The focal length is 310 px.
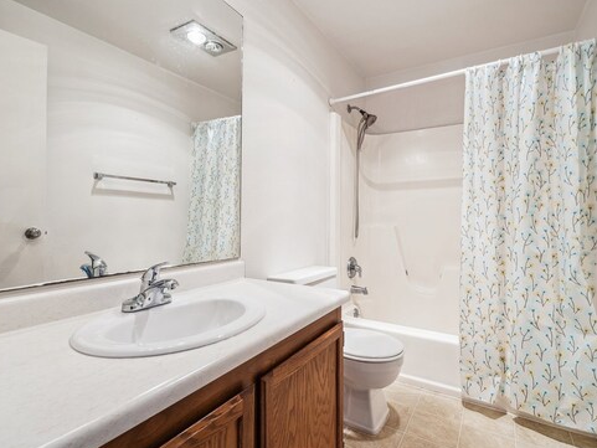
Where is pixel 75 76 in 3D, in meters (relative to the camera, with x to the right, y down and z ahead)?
(-0.68, -0.45, 0.95)

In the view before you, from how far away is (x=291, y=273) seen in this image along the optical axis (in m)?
1.79

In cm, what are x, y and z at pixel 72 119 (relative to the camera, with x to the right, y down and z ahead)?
(-68, -31, 94)

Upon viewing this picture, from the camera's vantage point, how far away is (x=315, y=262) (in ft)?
7.09

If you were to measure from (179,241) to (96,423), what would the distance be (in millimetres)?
842

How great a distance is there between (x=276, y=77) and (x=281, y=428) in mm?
1652

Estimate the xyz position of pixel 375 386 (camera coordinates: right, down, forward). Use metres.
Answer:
(0.38, 0.79, 1.49)

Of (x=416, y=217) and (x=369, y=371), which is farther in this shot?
(x=416, y=217)

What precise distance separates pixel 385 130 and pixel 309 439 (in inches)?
97.6

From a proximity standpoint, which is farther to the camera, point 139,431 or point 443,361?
point 443,361

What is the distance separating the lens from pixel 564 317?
1526mm

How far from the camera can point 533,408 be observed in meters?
1.57

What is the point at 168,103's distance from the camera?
1.21 m

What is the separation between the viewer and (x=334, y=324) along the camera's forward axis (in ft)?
3.83

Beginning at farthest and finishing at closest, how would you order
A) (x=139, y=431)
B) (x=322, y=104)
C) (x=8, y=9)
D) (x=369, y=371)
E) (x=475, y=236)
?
(x=322, y=104) → (x=475, y=236) → (x=369, y=371) → (x=8, y=9) → (x=139, y=431)

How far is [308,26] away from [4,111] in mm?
1800

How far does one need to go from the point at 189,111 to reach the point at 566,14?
2.41 m

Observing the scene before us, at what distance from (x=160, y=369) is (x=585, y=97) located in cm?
219

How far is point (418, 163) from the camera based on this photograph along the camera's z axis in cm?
257

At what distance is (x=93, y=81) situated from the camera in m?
0.99

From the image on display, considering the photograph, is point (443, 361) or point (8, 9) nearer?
point (8, 9)

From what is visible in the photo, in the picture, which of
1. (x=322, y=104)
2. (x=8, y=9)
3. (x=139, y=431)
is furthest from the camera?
(x=322, y=104)

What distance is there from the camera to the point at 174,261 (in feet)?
4.01
